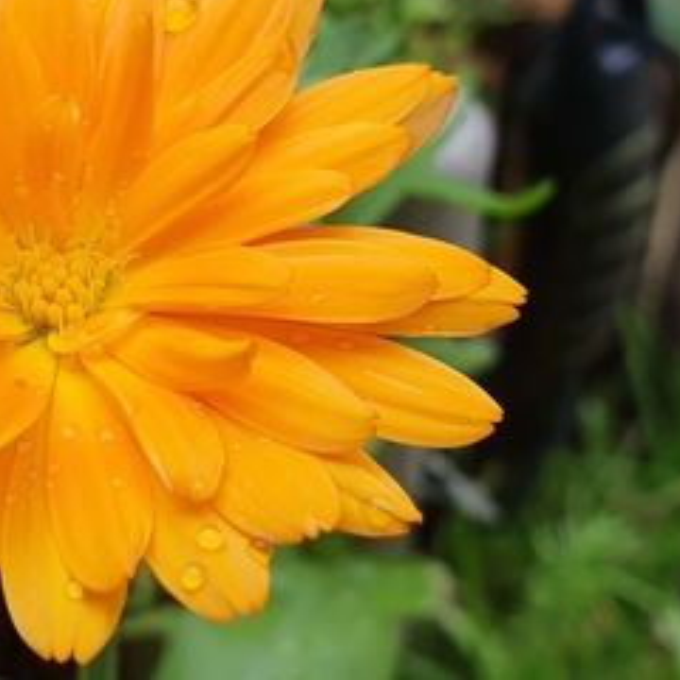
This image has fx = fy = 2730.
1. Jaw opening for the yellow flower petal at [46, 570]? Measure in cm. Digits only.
0.9
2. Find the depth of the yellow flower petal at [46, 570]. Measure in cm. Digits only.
21.2
